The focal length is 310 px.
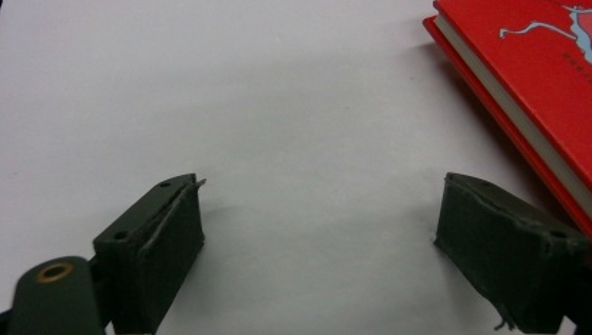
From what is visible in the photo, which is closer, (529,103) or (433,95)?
(529,103)

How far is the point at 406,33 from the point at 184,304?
0.14 meters

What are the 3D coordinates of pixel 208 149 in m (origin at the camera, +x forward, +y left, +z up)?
(0.112, 0.031, 0.006)

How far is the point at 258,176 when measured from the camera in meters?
0.11

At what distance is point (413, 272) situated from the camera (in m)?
0.10

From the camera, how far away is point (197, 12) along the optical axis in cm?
13.8

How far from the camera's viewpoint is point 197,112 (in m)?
0.12

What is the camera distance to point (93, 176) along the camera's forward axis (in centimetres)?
10.6

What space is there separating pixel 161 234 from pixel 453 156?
10.0cm

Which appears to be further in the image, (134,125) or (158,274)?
(134,125)

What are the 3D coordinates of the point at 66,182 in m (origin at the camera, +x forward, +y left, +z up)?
(0.105, 0.078, -0.005)

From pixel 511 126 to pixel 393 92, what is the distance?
0.138 feet

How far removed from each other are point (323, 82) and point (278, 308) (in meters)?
0.08

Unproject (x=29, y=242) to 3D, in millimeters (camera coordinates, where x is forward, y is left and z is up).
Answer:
(96, 84, -24)

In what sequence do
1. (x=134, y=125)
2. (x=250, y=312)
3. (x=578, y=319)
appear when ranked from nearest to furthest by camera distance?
(x=578, y=319) → (x=250, y=312) → (x=134, y=125)

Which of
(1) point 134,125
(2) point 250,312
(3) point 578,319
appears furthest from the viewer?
(1) point 134,125

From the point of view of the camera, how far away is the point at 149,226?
0.06 meters

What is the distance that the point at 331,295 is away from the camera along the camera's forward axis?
93 millimetres

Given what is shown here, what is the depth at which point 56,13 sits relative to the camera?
136 mm

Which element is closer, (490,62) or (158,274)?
(158,274)

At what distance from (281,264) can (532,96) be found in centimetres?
9.4

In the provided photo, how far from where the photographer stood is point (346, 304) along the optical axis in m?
0.09

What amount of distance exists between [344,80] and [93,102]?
0.322 ft
